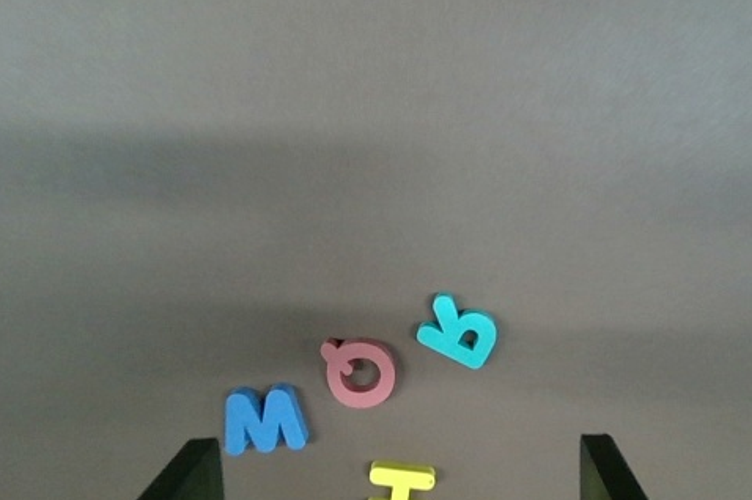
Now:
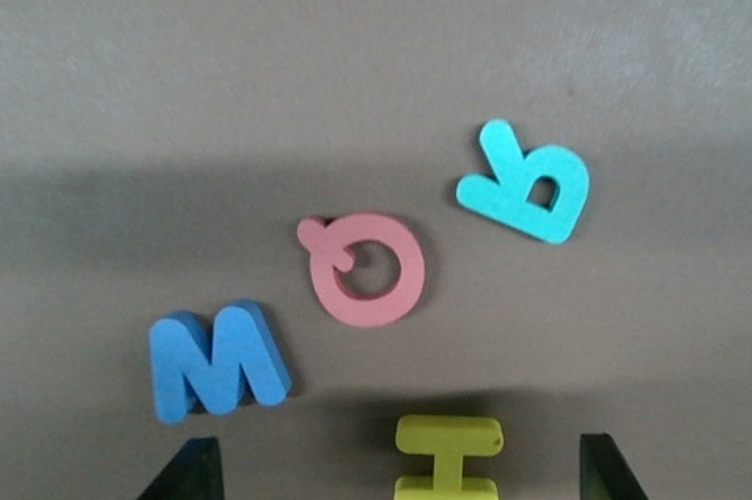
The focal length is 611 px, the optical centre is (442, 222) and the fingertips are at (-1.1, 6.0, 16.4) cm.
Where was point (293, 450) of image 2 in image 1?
[308, 478]
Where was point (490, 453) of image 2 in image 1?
[426, 488]
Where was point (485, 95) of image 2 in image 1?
[438, 275]
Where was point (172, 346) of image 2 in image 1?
[239, 409]
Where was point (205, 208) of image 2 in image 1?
[265, 327]
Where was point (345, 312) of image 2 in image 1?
[345, 398]
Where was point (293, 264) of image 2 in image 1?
[316, 365]
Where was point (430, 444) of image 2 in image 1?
[390, 479]
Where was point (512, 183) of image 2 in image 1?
[450, 332]
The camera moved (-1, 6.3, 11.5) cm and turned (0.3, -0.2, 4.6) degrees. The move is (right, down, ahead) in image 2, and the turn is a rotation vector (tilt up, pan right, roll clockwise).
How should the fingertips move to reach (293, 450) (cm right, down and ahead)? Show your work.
In image 1: (308, 478)
Lens distortion: small
With the camera's turn undone = (308, 478) rotated by (-0.3, 0.2, -4.6) degrees = (331, 491)
Parallax in y = 491 - 450 = 41 px
Pixels from centre = 491 - 222 = 269 px
Depth = (focal length * move down - pixels from centre * move ahead) / parallax = (611 * 6.3 - 269 * 11.5) / 41 = (3849.3 - 3093.5) / 41 = 755.8 / 41 = 18.4 cm
Right of the camera = (x - centre x) * depth / focal length = (293 - 442) * 18.4 / 611 = -4.5 cm
Down from the camera = (y - centre y) * depth / focal length = (450 - 222) * 18.4 / 611 = 6.9 cm
From the fingertips = (right, down, depth) - fingertips = (-4.5, 6.9, 18.4) - (-1.1, 6.0, 16.4) = (-3.4, 0.9, 2.0) cm
Between the fingers? no
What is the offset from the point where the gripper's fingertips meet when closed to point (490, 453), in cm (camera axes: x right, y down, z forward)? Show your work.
In image 1: (426, 488)
Lens distortion: small
With the camera's turn undone = (426, 488) rotated by (-0.3, 0.2, -4.6) degrees = (450, 492)
Parallax in x = 450 - 490 = -40 px
Pixels from centre = 450 - 442 = 8 px
Depth = (focal length * move right - pixels from centre * move ahead) / parallax = (611 * (-1) - 8 * 11.5) / (-40) = (-611 - 92) / (-40) = -703 / (-40) = 17.6 cm
Right of the camera = (x - centre x) * depth / focal length = (490 - 442) * 17.6 / 611 = 1.4 cm
Down from the camera = (y - centre y) * depth / focal length = (453 - 222) * 17.6 / 611 = 6.7 cm
From the fingertips = (right, down, depth) - fingertips = (1.4, 6.7, 17.6) - (-1.1, 6.0, 16.4) = (2.5, 0.7, 1.2) cm
Between the fingers? maybe
